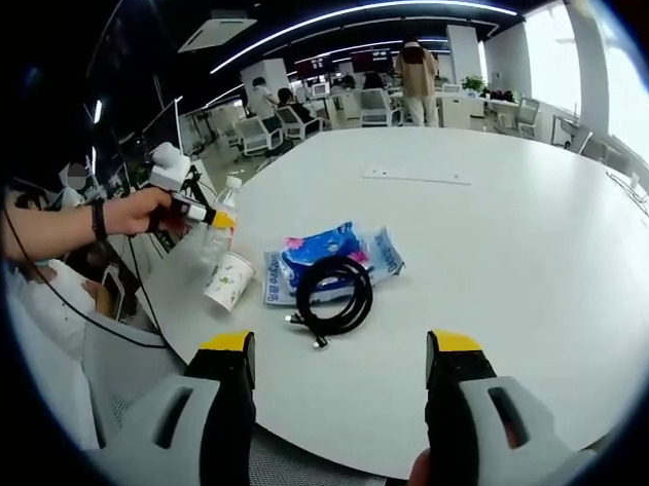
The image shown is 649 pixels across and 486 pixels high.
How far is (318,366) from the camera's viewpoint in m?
0.222

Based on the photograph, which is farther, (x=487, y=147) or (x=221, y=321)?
(x=487, y=147)

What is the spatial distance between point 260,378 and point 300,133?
2961 millimetres

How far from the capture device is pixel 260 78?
2751 mm

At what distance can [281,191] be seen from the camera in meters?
0.603

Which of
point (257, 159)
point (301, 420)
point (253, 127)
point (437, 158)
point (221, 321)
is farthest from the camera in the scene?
point (257, 159)

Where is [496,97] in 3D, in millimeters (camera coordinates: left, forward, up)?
(-2505, 1868, 2143)

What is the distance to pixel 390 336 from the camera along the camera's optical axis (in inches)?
9.05

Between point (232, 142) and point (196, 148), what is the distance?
1.068 m

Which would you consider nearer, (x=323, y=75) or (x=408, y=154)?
(x=408, y=154)

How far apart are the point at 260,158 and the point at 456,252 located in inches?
155.31

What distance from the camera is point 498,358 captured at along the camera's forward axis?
0.524ft

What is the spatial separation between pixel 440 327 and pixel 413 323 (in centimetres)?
3.4

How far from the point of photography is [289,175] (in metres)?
0.693

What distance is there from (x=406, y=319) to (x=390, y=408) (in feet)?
0.368

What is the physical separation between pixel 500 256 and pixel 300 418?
1.160 ft

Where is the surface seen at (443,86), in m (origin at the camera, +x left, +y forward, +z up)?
(-2.136, 2.733, 2.835)

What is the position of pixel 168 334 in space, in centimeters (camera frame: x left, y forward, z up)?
(28.6, 29.4, -16.8)

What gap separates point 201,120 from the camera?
4313 millimetres

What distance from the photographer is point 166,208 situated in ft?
0.920

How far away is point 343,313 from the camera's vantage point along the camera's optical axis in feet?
0.830

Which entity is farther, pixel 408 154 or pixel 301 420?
pixel 408 154

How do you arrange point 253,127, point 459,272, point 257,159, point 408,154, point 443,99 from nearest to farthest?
1. point 459,272
2. point 408,154
3. point 443,99
4. point 253,127
5. point 257,159
